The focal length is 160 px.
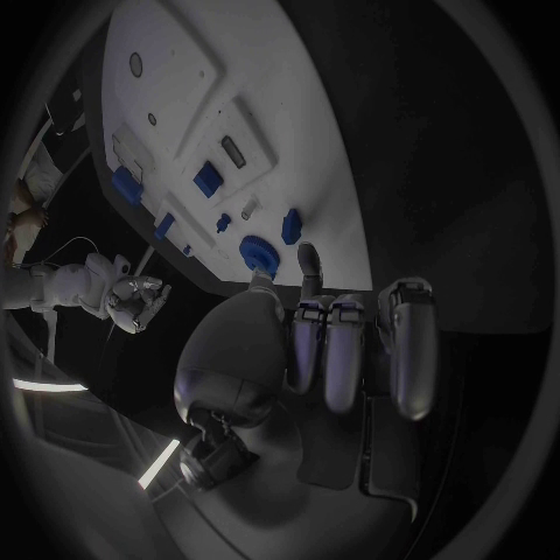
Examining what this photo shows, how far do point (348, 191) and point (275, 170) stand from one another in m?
0.063

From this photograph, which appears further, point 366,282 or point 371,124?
point 366,282

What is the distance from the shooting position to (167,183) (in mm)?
196

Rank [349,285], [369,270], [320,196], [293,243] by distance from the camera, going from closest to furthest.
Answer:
[320,196], [293,243], [369,270], [349,285]

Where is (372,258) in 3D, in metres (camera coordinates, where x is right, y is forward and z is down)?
(0.108, 0.172, -0.022)

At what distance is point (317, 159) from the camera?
10.4 centimetres

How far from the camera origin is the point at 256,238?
0.733ft

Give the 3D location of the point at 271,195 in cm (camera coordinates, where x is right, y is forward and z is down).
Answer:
(-1.2, 15.4, -7.0)

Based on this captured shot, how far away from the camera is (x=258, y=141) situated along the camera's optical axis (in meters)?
0.101

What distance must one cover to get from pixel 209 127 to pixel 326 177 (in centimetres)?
10.9

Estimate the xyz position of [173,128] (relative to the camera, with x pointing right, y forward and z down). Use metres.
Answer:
(-0.104, 0.102, -0.116)

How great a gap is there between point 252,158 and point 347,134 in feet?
0.242

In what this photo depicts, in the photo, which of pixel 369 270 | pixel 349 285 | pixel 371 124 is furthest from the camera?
pixel 349 285

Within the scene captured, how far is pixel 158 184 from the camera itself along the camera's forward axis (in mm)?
206

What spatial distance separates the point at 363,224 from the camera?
0.138 meters

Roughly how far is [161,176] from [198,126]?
0.455 feet

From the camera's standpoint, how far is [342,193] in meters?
0.118

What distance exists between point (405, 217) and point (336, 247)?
0.082 m

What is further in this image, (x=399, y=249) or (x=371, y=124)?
(x=399, y=249)

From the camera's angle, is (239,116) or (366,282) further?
(366,282)

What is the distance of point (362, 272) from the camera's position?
0.194 meters

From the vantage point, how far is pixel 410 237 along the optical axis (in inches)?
4.89

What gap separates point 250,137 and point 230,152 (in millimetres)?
26
